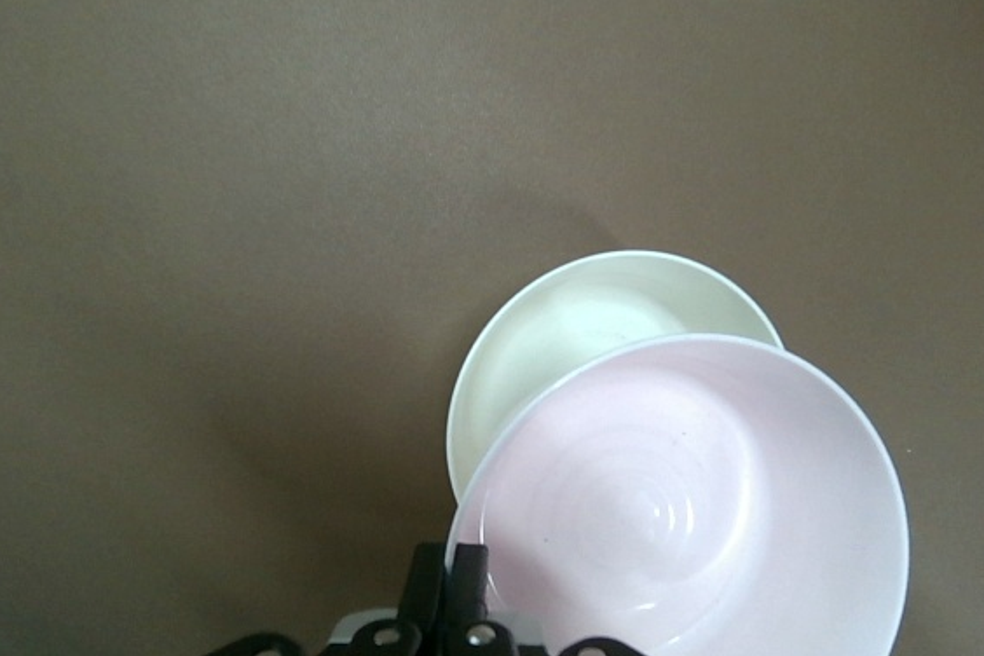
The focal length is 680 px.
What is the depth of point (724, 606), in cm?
19.3
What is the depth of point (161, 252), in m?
0.230
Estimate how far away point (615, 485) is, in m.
0.197
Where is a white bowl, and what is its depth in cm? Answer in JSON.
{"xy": [604, 302], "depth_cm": 24.9}
